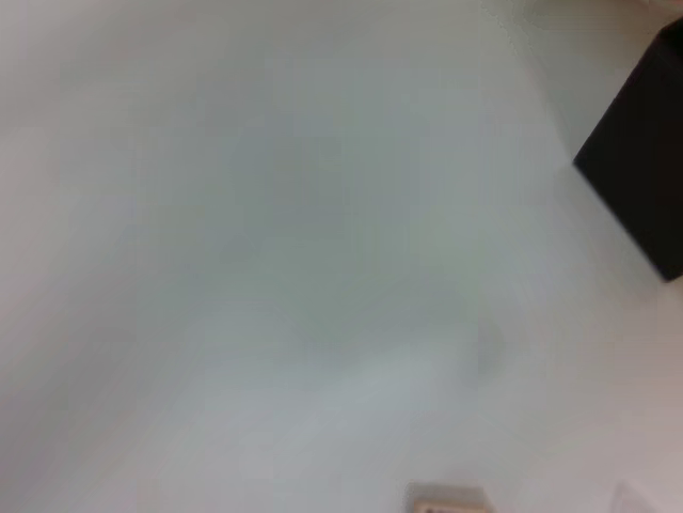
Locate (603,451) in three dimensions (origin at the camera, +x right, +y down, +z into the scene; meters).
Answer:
(0.110, 0.083, 0.281)

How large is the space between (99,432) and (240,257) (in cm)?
10.2

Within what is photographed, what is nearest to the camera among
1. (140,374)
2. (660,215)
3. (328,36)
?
(660,215)

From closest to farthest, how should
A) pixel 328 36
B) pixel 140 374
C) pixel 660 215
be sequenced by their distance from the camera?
1. pixel 660 215
2. pixel 140 374
3. pixel 328 36

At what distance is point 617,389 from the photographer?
0.29m

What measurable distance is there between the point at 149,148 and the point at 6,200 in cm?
7.6

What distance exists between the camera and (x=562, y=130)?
32.1cm

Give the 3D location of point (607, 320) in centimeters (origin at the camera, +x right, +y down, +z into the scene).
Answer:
(11.7, 2.8, 29.5)

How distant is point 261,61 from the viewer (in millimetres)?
343

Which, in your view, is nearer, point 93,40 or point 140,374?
point 140,374

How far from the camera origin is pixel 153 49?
349 mm

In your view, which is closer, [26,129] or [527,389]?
[527,389]

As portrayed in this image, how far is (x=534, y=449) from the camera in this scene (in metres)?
0.28

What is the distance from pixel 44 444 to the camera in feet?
0.97

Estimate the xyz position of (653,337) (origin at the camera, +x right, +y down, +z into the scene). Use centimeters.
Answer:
(13.6, 3.5, 29.2)

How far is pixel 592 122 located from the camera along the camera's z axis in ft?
1.05

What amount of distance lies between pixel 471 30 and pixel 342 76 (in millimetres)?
72

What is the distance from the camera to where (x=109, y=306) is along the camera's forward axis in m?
0.31

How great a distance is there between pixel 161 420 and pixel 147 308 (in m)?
0.05

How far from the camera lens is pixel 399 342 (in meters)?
0.30

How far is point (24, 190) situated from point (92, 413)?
0.393 feet

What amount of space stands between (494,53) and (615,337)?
0.504 ft

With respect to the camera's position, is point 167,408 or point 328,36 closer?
point 167,408
